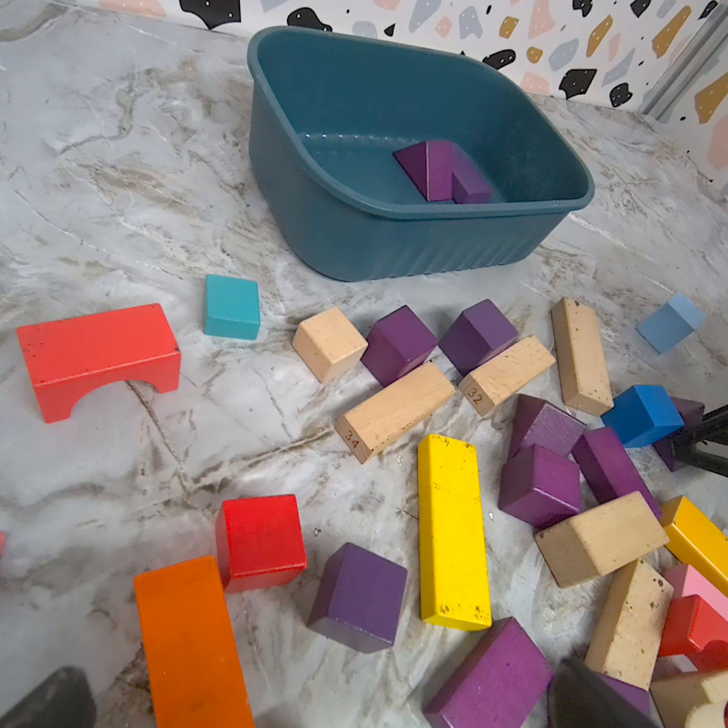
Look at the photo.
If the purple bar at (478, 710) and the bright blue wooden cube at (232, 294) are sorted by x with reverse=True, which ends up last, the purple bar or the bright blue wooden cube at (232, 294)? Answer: the bright blue wooden cube
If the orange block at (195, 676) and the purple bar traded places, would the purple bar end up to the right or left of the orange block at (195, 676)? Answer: left
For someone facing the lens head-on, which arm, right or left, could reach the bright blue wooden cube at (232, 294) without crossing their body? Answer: right
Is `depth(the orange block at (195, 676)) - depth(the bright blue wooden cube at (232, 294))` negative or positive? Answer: negative
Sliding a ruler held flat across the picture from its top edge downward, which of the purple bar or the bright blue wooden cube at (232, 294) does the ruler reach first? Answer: the bright blue wooden cube
